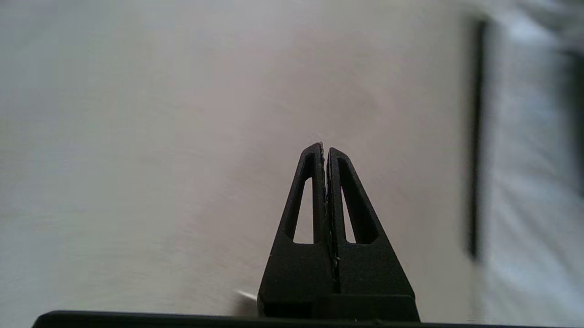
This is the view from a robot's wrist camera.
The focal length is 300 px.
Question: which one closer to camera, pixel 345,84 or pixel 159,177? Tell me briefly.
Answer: Of pixel 159,177 and pixel 345,84, the one nearer the lens is pixel 159,177.

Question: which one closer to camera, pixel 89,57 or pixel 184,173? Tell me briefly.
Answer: Of pixel 184,173 and pixel 89,57, the one nearer the lens is pixel 184,173.

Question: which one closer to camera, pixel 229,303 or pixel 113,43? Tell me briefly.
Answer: Of pixel 113,43 and pixel 229,303, the one nearer the lens is pixel 229,303.

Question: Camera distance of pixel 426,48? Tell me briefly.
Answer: Pixel 426,48 sits 16 inches from the camera.

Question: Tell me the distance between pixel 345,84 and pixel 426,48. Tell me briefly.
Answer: The estimated distance from pixel 426,48 to pixel 345,84 is 6 inches.

